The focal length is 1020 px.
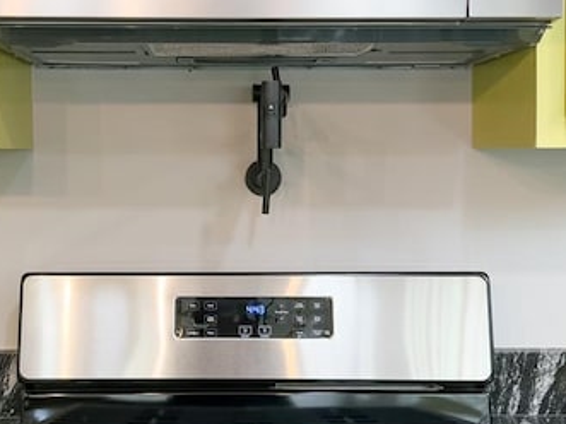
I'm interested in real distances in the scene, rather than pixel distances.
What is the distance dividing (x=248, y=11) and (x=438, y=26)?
248 millimetres

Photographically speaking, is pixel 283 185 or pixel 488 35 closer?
pixel 488 35

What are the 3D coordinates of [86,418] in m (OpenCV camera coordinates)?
(-0.30, 0.31, 1.51)

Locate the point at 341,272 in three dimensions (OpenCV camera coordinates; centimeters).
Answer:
(9, 9, 155)

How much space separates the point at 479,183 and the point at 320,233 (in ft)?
0.89

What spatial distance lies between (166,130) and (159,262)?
0.70ft

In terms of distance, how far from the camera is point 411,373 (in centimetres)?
153

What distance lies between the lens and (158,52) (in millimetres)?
1456

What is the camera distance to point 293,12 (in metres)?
1.24

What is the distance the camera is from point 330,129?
1.66 meters

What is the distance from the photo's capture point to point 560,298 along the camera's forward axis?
1685 mm

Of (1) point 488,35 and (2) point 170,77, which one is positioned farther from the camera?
(2) point 170,77

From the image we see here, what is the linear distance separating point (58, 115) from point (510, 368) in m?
0.84

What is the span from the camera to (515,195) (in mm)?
1683

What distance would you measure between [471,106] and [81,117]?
63 cm

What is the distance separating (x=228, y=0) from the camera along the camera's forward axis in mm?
1237

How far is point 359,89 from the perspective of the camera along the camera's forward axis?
1661mm

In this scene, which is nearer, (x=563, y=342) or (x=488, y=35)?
(x=488, y=35)

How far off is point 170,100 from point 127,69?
0.08 metres

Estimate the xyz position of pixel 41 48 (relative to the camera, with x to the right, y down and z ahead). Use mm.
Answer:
(-331, -224, 1400)

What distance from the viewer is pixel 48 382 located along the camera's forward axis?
4.92ft
